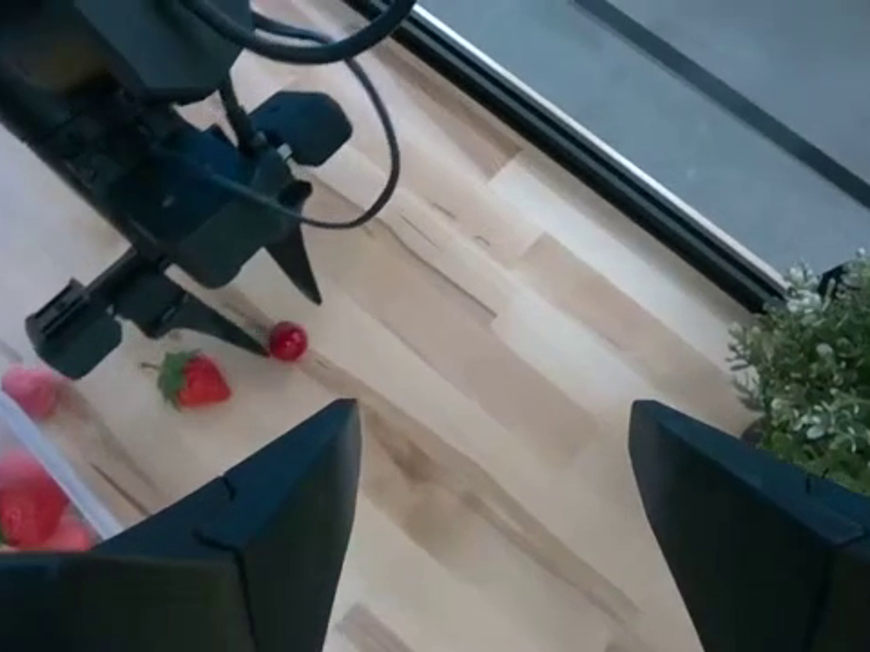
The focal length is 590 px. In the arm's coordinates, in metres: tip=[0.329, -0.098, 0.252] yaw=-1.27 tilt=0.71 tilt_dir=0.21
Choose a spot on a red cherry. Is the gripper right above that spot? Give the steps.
Red cherry: at (287, 334)
Spot straight below the gripper: (437, 504)
Offset right in the image ≈ -0.096 m
Offset up in the image ≈ 0.099 m
Image right, in the arm's axes = (cos(yaw), sin(yaw)) = (cos(-1.27), sin(-1.27)) = (0.296, -0.955)
Image up, in the arm's axes = (-sin(yaw), cos(yaw)) = (0.955, 0.296)
Move = offset right × image right + offset up × image up = -0.096 × (0.296, -0.955) + 0.099 × (0.955, 0.296) = (0.066, 0.121) m
Target = tip + move = (0.329, -0.098) + (0.066, 0.121) = (0.395, 0.023) m
Length of the move = √(0.066² + 0.121²) = 0.138 m
Lined up (within 0.02 m)? 0.138 ≥ 0.02, so no
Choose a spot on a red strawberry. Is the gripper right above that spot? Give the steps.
Red strawberry: at (191, 381)
Spot straight below the gripper: (437, 504)
Offset right in the image ≈ -0.142 m
Offset up in the image ≈ 0.063 m
Image right, in the arm's axes = (cos(yaw), sin(yaw)) = (cos(-1.27), sin(-1.27)) = (0.296, -0.955)
Image up, in the arm's axes = (-sin(yaw), cos(yaw)) = (0.955, 0.296)
Move = offset right × image right + offset up × image up = -0.142 × (0.296, -0.955) + 0.063 × (0.955, 0.296) = (0.018, 0.154) m
Target = tip + move = (0.329, -0.098) + (0.018, 0.154) = (0.347, 0.056) m
Length of the move = √(0.018² + 0.154²) = 0.155 m
Lined up (within 0.02 m)? 0.155 ≥ 0.02, so no
